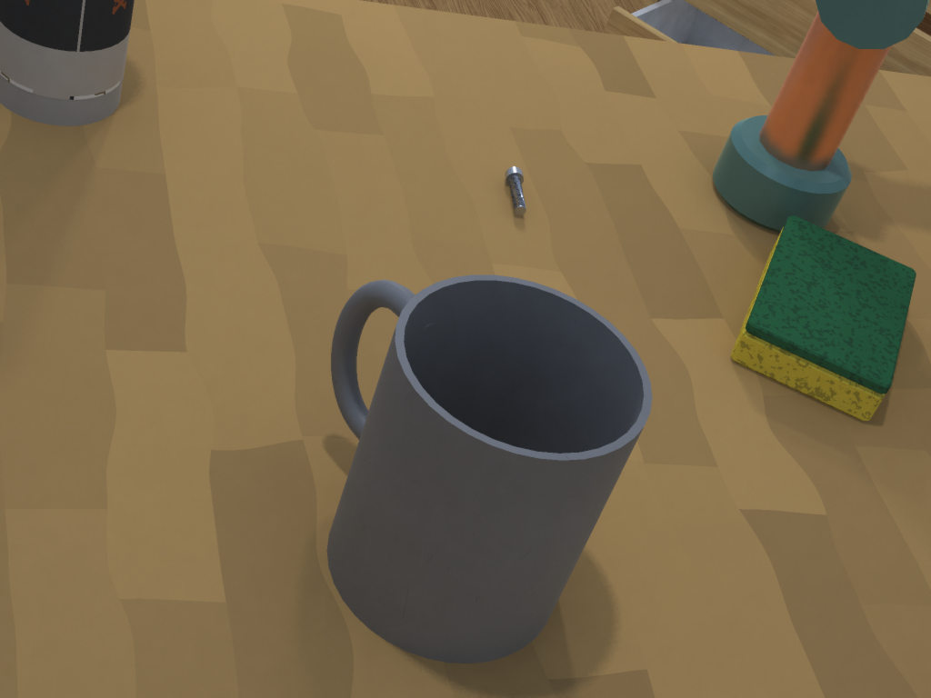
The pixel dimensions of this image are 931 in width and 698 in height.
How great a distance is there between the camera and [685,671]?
0.547 meters

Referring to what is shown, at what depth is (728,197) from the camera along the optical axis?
0.797m

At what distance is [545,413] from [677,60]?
435 mm

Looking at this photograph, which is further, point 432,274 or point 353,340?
point 432,274

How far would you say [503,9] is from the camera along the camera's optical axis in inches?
108.60

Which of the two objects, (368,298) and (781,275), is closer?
(368,298)

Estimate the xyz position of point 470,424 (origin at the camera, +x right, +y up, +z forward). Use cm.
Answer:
(0.2, -2.9, 56.2)

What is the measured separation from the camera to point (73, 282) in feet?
2.015

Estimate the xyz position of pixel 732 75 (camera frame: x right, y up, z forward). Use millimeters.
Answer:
(168, 172, 922)

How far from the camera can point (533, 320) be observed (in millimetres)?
527

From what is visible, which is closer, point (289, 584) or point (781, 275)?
point (289, 584)

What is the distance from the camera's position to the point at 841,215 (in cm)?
82.9

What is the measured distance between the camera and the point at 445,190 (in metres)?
0.740

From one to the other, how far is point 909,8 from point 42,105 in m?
0.416

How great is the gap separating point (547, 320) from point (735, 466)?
15.9 centimetres

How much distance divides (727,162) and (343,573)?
377mm

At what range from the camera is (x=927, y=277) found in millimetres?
805
